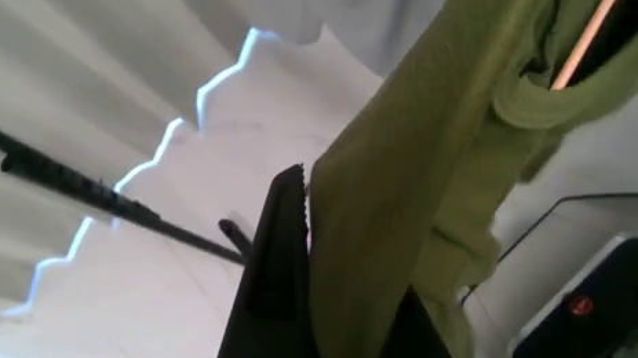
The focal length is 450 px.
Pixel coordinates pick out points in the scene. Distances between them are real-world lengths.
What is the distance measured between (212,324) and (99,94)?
705 millimetres

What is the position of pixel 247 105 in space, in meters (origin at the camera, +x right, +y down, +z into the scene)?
(-0.224, -0.229, 1.387)

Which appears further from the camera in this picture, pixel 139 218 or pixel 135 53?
pixel 135 53

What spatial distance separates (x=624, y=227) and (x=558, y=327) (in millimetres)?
183

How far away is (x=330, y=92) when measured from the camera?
130.7 cm

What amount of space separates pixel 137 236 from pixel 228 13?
2.421ft

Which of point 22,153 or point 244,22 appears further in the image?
point 244,22

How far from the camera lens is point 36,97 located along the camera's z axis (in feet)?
3.51

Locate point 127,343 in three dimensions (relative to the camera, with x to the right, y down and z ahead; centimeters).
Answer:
(-54.4, 47.0, 120.6)

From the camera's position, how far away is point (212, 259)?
1.22m

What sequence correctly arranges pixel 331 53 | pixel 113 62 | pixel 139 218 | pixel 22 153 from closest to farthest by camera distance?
pixel 22 153
pixel 139 218
pixel 113 62
pixel 331 53

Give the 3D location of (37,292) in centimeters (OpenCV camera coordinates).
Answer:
(-93.2, 37.8, 137.9)

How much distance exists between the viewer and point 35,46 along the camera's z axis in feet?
3.29

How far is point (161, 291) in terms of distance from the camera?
123.5 cm

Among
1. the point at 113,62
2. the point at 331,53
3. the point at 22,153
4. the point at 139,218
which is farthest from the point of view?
the point at 331,53

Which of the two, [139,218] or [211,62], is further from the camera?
[211,62]

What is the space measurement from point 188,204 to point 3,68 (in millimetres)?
593

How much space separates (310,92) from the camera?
132.9 cm

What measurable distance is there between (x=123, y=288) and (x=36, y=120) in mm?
538

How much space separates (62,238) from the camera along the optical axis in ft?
4.48

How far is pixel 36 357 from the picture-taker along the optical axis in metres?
1.29

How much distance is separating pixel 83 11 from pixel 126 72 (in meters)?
0.20

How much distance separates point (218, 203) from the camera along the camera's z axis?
129.0 cm
